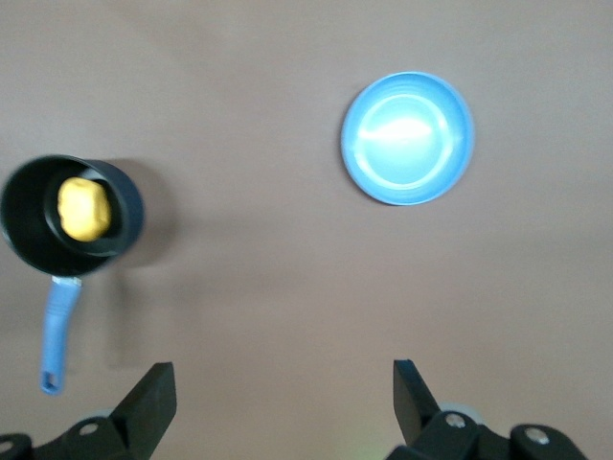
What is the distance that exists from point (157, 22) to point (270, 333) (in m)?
0.516

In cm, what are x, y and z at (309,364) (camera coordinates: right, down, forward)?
(0.2, 23.1, 64.2)

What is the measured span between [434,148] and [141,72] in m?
0.462

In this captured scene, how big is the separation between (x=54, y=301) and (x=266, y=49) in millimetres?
502

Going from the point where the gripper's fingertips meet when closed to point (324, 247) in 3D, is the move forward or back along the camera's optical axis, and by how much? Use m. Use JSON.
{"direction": "forward", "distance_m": 0.444}

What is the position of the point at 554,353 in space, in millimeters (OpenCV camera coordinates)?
(436, 216, 652)

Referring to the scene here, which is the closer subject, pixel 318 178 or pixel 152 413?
pixel 152 413

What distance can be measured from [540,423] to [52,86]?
3.285 ft

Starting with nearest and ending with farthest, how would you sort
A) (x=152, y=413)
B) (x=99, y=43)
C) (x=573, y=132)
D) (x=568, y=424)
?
(x=152, y=413) → (x=99, y=43) → (x=573, y=132) → (x=568, y=424)

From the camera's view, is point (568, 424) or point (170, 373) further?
point (568, 424)

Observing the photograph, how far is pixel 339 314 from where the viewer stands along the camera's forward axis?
628mm

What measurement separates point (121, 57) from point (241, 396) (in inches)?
22.93

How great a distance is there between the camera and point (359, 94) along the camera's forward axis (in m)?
0.568

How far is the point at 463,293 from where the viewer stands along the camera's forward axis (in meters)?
0.628

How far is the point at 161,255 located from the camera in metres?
0.603

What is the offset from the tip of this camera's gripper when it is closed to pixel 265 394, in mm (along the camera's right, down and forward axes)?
(-65, 226, 485)

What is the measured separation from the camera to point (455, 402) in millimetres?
662

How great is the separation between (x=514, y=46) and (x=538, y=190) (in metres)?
0.228

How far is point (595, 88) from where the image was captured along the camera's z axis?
0.576 meters

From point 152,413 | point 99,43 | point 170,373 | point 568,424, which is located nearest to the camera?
point 152,413

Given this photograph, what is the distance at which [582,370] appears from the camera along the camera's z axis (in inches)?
25.99

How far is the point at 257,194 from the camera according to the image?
59.0cm

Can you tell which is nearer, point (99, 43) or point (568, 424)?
point (99, 43)

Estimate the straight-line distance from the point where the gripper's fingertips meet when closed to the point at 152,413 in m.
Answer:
0.057

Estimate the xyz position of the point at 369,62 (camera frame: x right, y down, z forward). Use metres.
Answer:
(0.092, -0.256, 0.561)

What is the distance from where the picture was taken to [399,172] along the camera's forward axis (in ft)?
1.906

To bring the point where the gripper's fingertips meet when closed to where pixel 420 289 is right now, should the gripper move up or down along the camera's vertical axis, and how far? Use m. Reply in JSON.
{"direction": "down", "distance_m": 0.039}
